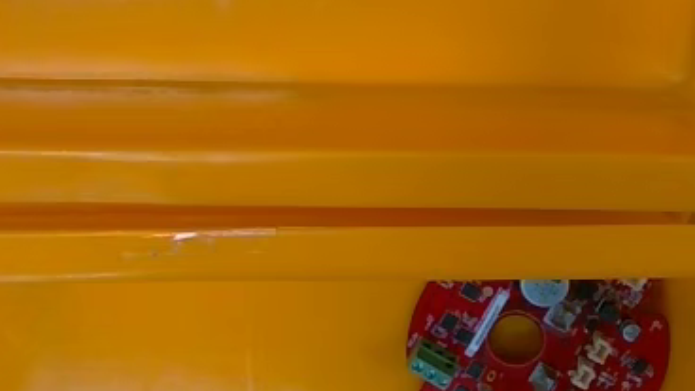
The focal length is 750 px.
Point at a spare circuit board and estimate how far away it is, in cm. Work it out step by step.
Position in the image: (537, 365)
Edge pixels: (416, 376), (665, 376)
Apparent span = 665 - 416 = 249 px
True span ≈ 8.8 cm
Depth = focal length × true span / apparent span = 750 × 8.8 / 249 = 26.5 cm
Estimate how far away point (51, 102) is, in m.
0.23
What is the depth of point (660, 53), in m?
0.24
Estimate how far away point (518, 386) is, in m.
0.27
